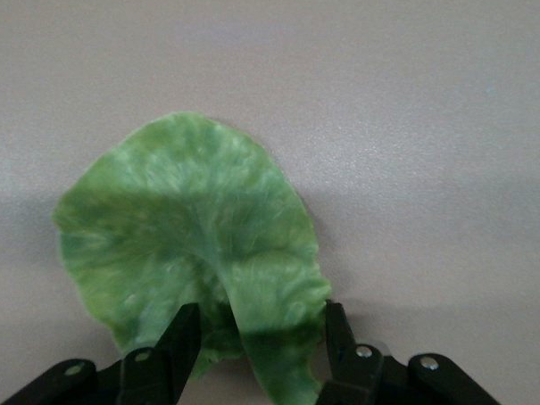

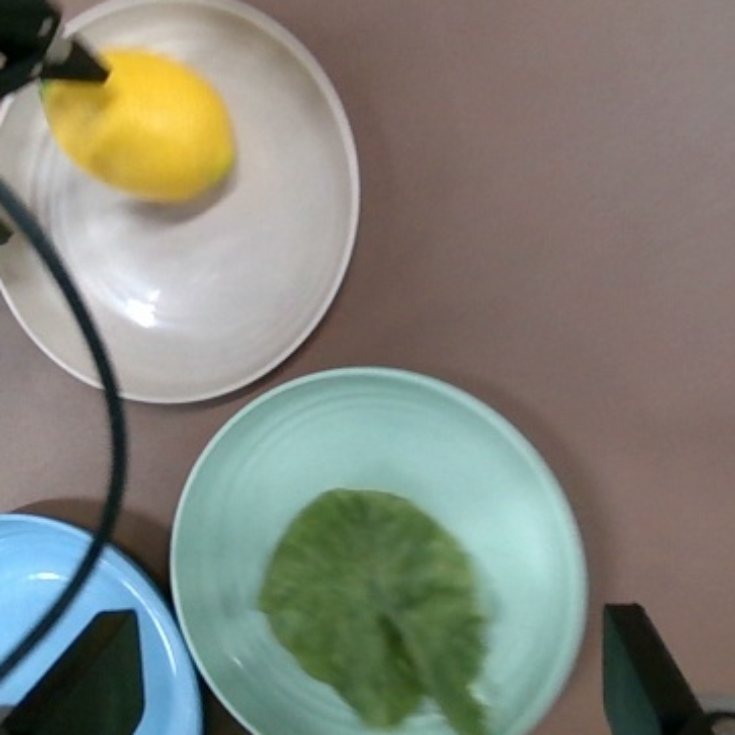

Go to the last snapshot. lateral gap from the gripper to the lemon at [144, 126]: 10.9 centimetres to the left
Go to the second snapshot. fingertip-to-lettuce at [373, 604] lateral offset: 1.3 centimetres to the left
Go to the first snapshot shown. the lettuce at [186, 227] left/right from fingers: 3.2 centimetres to the left
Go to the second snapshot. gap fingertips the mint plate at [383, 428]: 20.9 centimetres
